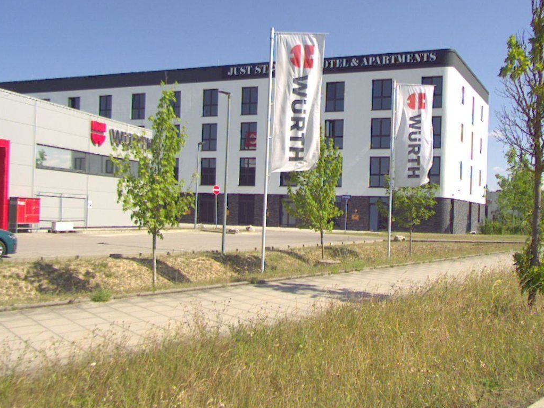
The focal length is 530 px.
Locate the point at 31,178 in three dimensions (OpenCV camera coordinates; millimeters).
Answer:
(-12358, -1230, 27515)

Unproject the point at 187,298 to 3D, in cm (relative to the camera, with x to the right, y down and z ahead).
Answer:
(-125, 135, 788)

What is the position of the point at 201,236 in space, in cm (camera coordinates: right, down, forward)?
(-387, 173, 2941)

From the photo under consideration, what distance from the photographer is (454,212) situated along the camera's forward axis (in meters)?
43.5

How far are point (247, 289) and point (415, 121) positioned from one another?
13675 mm

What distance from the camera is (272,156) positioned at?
50.7ft

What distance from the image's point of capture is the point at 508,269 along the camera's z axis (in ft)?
30.0

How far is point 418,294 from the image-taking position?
759 centimetres

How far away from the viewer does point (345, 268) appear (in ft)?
37.6

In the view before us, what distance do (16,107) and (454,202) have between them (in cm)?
3294

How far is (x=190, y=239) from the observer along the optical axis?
2690cm

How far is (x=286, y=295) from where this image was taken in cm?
837

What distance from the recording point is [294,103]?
50.8 ft

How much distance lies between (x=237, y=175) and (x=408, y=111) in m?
29.9

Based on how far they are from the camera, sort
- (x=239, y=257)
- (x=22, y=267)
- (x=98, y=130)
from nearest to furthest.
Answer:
(x=22, y=267) < (x=239, y=257) < (x=98, y=130)

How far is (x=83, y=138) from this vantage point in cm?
3093

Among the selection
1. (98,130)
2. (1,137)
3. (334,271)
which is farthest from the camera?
(98,130)

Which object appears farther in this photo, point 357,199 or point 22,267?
point 357,199

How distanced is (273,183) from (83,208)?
796 inches

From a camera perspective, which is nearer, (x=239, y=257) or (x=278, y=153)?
(x=278, y=153)

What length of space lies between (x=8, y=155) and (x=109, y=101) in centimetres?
3038

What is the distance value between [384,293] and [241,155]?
4092cm

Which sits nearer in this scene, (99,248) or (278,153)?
(278,153)
